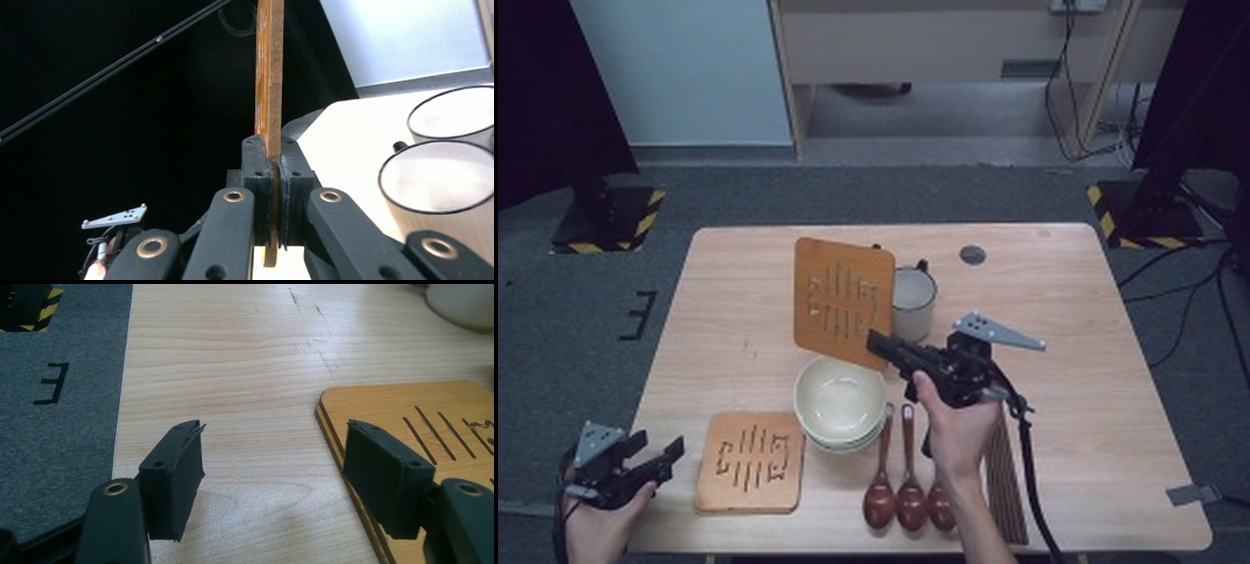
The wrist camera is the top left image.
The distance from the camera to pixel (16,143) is 0.920 m.
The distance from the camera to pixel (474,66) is 1.254 m.
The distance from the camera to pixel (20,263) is 0.945 m.
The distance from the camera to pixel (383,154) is 0.401 m.
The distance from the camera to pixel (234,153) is 1.482 m.
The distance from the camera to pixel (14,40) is 0.921 m.
